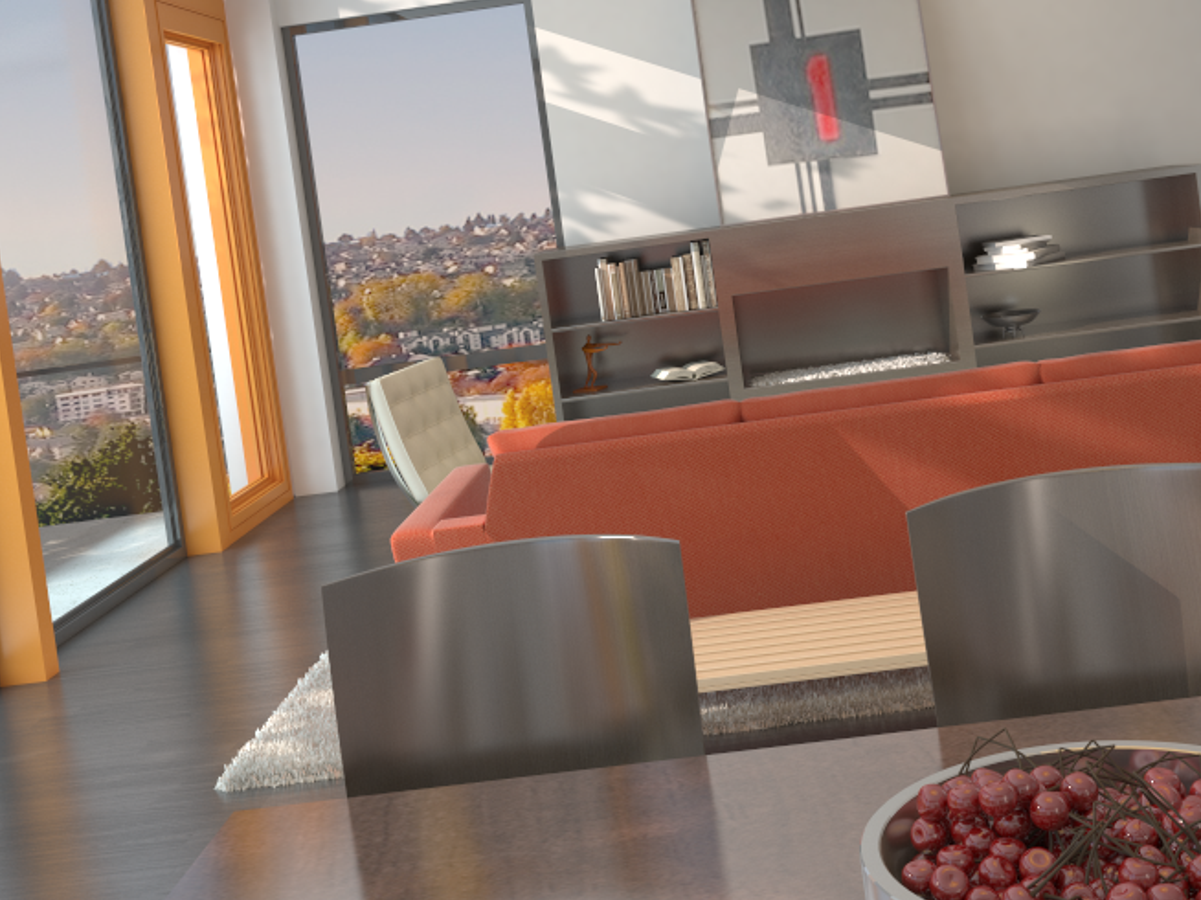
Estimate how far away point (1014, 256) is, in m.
8.366
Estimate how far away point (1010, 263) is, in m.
8.367
